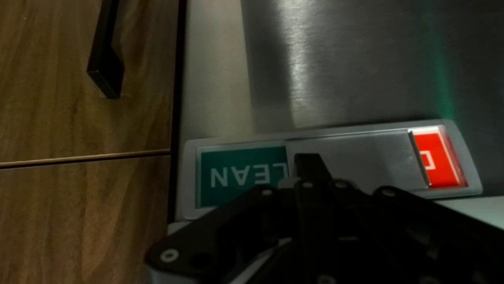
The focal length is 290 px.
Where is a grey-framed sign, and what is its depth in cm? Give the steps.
Pixel: (334, 150)
Edges: (180, 180), (471, 155)
Size in the image = √((471 − 180)² + (180 − 155)²) = 292 px
Physical size ≈ 17.9 cm
Distance = focal length × physical size / size in the image = 290 × 17.9 / 292 = 17.8 cm
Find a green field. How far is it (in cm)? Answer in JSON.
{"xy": [236, 185], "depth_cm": 17.8}
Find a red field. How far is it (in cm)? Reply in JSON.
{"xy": [445, 157], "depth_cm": 17.9}
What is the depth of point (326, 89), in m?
0.210
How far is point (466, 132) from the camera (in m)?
0.190
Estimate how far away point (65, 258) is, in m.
0.187
